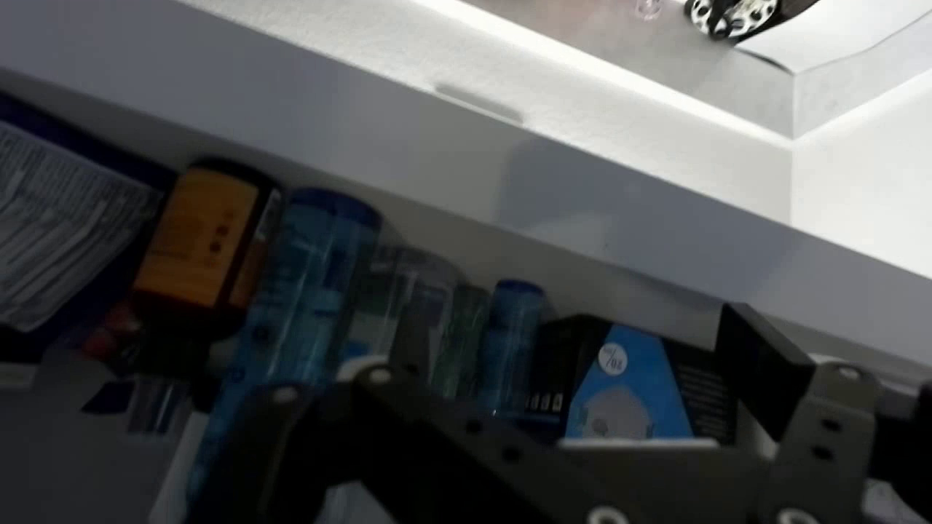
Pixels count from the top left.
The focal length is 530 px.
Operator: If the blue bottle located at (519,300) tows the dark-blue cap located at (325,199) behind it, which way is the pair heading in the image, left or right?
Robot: Right.
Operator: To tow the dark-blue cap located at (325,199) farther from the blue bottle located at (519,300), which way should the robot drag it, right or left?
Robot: Left.
